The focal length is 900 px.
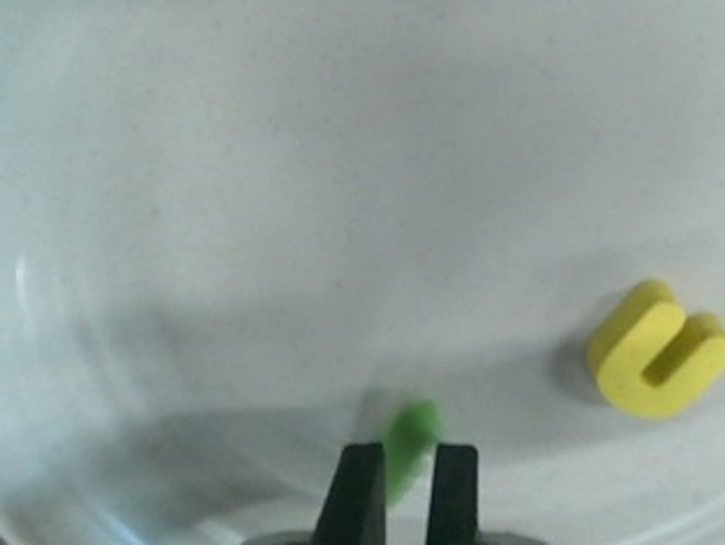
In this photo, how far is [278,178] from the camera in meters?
0.154

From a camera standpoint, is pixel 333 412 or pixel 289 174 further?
pixel 333 412

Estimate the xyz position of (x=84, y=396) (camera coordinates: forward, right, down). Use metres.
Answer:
(0.169, -0.049, 0.021)

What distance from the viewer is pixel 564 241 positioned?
16.1 cm

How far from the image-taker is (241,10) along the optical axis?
13.9 centimetres

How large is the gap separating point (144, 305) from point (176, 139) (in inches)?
1.28

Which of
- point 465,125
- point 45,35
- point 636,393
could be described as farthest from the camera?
point 636,393

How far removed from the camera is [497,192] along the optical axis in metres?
0.156

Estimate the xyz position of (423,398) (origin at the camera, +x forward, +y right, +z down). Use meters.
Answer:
(0.179, 0.012, 0.024)

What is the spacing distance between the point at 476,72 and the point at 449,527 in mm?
71

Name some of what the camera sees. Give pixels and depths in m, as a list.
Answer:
- beige plate (492, 33): 0.141 m

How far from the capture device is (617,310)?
6.66 inches

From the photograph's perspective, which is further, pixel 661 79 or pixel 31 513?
pixel 31 513

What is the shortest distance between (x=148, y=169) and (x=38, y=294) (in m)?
0.027

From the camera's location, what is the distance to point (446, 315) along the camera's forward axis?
169 mm

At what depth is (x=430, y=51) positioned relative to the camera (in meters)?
0.143

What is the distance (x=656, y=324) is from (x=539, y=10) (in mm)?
65

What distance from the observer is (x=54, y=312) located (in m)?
0.159
